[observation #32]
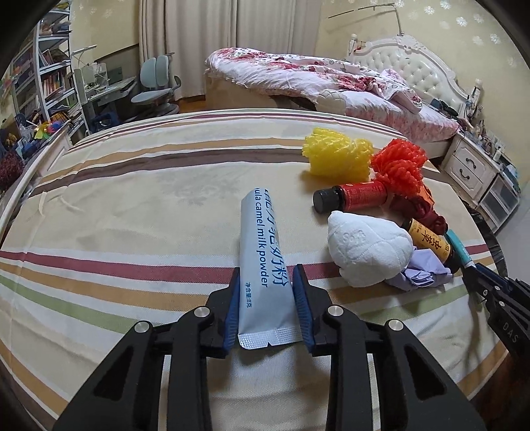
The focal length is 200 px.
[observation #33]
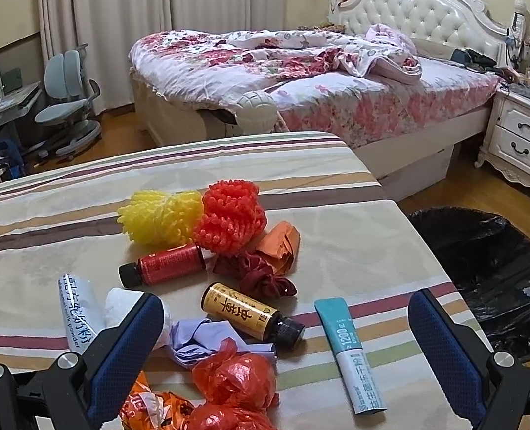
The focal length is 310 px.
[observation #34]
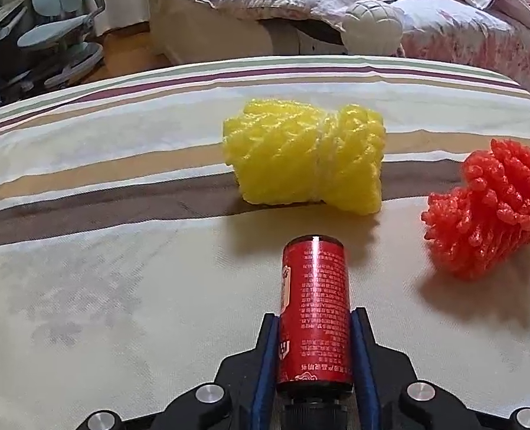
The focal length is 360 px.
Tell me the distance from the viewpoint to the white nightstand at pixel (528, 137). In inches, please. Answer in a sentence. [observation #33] Relative to the camera, the white nightstand at pixel (528, 137) sits at a depth of 46.5 in.
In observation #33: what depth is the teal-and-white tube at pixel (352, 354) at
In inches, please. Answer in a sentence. The picture puts the teal-and-white tube at pixel (352, 354) at a depth of 6.6 in.
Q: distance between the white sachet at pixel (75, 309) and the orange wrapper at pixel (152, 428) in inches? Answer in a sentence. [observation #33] Between the white sachet at pixel (75, 309) and the orange wrapper at pixel (152, 428), the distance is 4.4 in.
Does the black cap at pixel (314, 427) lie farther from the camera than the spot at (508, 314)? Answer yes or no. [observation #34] no
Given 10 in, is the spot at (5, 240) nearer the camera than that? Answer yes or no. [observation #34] yes
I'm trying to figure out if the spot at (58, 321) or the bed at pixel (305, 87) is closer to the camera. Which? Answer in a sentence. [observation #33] Between the spot at (58, 321) and the bed at pixel (305, 87), the one that comes first in depth is the spot at (58, 321).
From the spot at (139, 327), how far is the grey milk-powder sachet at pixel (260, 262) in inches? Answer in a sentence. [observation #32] The distance separating the spot at (139, 327) and the grey milk-powder sachet at pixel (260, 262) is roughly 2.7 in.
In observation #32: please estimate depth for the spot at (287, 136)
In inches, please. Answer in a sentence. Relative to the camera, the spot at (287, 136) sits at a depth of 10.0 in.
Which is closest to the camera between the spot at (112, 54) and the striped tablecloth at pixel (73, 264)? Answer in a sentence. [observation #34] Looking at the spot at (112, 54) and the striped tablecloth at pixel (73, 264), what sits nearer the lens is the striped tablecloth at pixel (73, 264).
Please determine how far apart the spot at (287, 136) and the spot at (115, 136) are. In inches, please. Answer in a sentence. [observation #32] The actual distance between the spot at (287, 136) and the spot at (115, 136) is close to 12.1 in.
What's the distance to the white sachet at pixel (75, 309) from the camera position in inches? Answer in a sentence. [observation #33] From the lens, the white sachet at pixel (75, 309) is about 7.2 in away.
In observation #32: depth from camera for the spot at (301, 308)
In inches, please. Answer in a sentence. The distance between the lens and the spot at (301, 308) is 3.6 in.
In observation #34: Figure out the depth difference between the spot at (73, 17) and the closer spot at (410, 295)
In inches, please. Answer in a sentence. Along the optical axis, the spot at (73, 17) is offset behind the spot at (410, 295) by 64.8 in.
